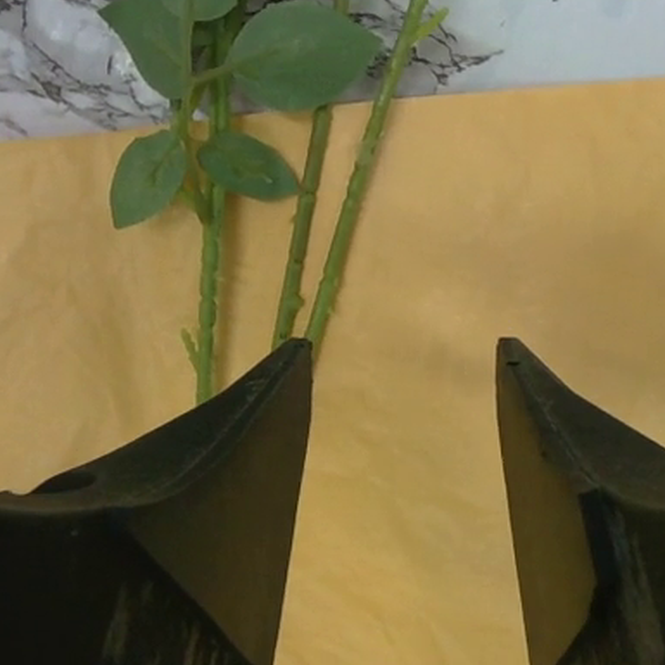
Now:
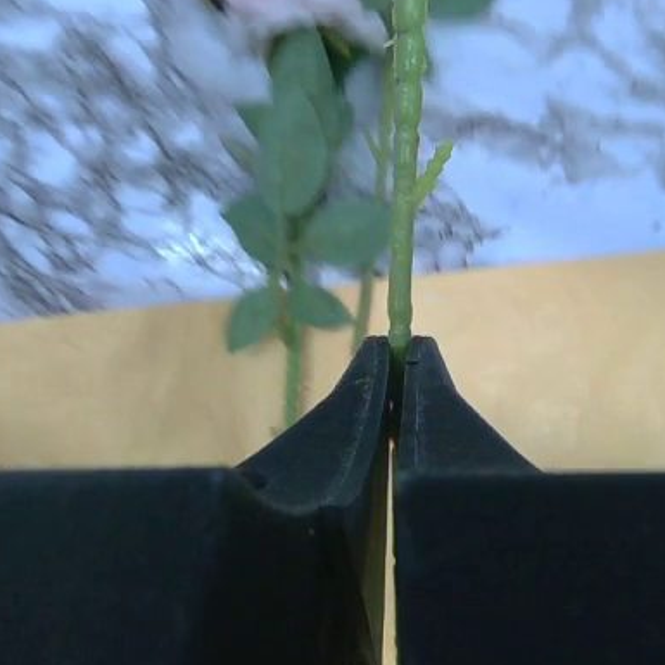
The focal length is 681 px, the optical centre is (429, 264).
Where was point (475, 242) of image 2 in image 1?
[454, 68]
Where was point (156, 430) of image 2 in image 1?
[18, 330]
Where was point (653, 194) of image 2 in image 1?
out of view
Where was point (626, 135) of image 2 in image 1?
out of view
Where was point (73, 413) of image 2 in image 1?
out of view
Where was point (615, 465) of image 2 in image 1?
[633, 377]
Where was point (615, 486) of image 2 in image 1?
on the gripper
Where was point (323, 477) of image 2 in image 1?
on the gripper
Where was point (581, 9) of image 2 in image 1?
out of view
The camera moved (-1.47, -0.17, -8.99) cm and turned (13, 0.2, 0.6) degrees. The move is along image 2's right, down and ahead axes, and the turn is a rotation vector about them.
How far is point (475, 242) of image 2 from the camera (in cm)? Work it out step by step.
Same point in image 1: (454, 68)
Lens distortion: small
With the camera's turn undone = (454, 68) rotated by (-13, -0.2, -0.6) degrees = (450, 227)
Shift in x = 450 − 475 = -25 px
Pixels from centre = 450 − 429 = 21 px
Depth = (focal length × move right − pixels from centre × move ahead) ÷ shift = (681 × (-1.47) − 21 × (-8.99)) ÷ (-25) = (-1001.07 − (-188.79)) ÷ (-25) = -812.28 ÷ (-25) = 32.5 cm
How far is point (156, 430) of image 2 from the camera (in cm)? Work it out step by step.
Same point in image 1: (18, 330)
Lens distortion: small
With the camera's turn undone = (18, 330) rotated by (-13, -0.2, -0.6) degrees = (-5, 497)
Shift in x = -5 − 156 = -161 px
Pixels from centre = -5 − 429 = -434 px
Depth = (focal length × move right − pixels from centre × move ahead) ÷ shift = (681 × (-1.47) − (-434) × (-8.99)) ÷ (-161) = (-1001.07 − 3901.66) ÷ (-161) = -4902.73 ÷ (-161) = 30.5 cm
